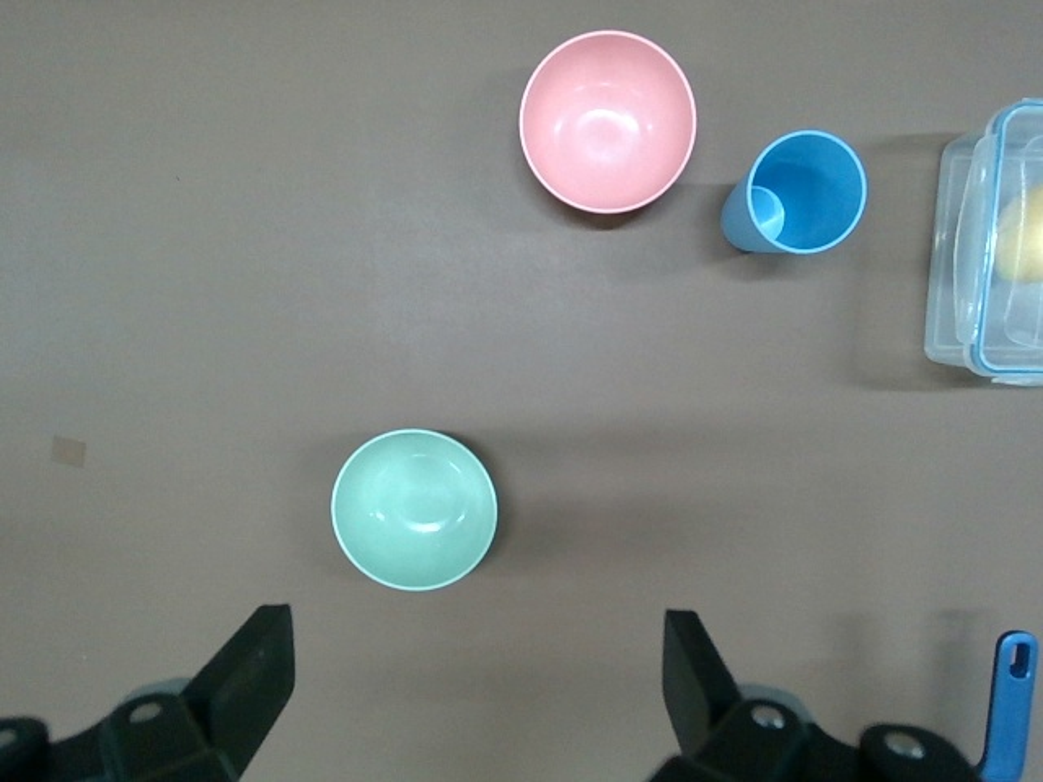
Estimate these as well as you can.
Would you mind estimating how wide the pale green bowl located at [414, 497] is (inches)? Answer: about 5.3 inches
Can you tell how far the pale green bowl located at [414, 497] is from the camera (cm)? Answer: about 55.9 centimetres
